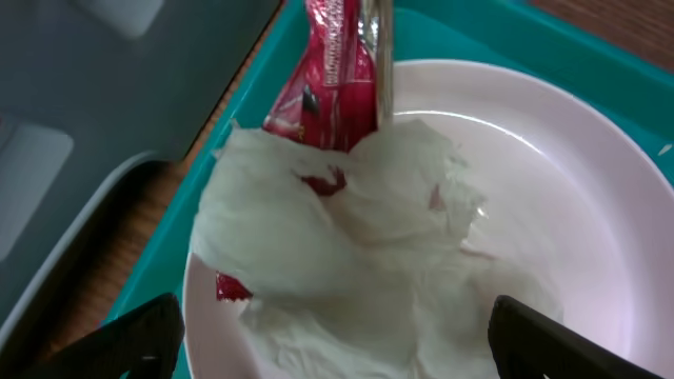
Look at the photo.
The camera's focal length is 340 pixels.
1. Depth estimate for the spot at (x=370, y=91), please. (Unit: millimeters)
106mm
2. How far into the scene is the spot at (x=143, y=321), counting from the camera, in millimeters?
78mm
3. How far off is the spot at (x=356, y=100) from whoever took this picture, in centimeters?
10.6cm
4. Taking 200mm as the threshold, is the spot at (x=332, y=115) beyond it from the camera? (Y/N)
N
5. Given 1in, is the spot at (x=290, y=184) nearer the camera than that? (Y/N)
N
